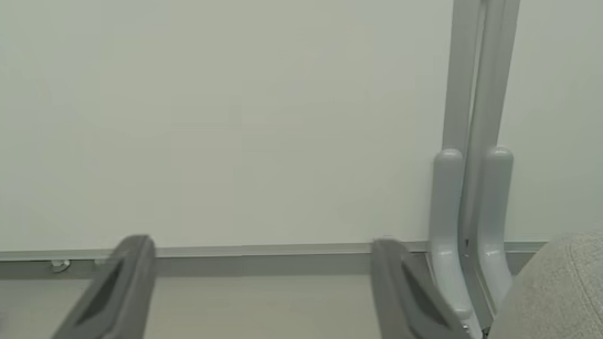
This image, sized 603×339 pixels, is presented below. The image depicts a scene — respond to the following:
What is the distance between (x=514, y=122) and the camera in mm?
757

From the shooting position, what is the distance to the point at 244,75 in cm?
73.8

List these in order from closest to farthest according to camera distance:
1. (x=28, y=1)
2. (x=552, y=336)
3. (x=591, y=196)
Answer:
(x=552, y=336), (x=28, y=1), (x=591, y=196)

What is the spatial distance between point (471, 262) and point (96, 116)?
0.586 m

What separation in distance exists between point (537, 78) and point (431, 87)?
0.129 m

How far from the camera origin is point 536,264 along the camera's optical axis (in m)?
0.459

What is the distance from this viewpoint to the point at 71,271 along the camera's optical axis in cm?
95.4

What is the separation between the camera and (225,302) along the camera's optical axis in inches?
33.94

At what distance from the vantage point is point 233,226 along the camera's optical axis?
0.850m

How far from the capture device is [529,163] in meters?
0.784

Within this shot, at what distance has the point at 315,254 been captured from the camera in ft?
2.850

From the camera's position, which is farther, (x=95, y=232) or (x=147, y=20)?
(x=95, y=232)

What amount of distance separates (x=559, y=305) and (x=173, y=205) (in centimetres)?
58.0

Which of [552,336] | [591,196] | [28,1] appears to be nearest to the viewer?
[552,336]

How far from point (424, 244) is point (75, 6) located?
0.608 meters

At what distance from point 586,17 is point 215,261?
657mm

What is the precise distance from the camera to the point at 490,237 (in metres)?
0.813

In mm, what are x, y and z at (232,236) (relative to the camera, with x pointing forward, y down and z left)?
(860, 109, 111)

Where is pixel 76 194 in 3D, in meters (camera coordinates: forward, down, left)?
(0.829, 0.040, 0.357)

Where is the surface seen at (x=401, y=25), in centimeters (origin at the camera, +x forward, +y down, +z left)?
(70.7, -17.7, -12.2)

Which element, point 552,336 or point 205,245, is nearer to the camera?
point 552,336

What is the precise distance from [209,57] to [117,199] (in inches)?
10.89
